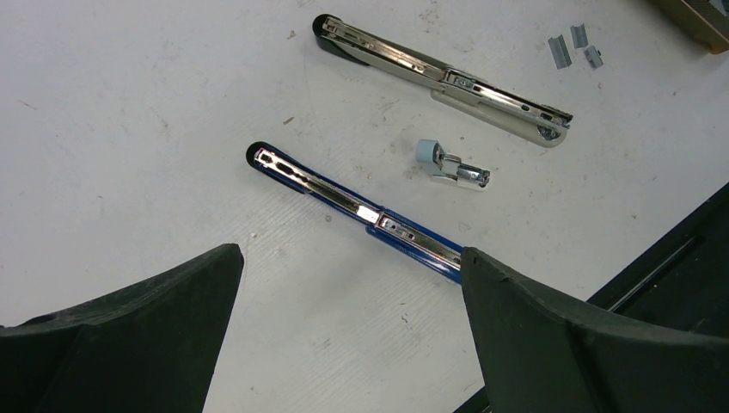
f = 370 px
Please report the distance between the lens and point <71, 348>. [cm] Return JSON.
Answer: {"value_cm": 6.3}
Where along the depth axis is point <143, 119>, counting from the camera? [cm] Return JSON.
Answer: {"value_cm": 37.7}
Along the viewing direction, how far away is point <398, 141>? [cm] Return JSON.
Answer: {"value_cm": 39.5}
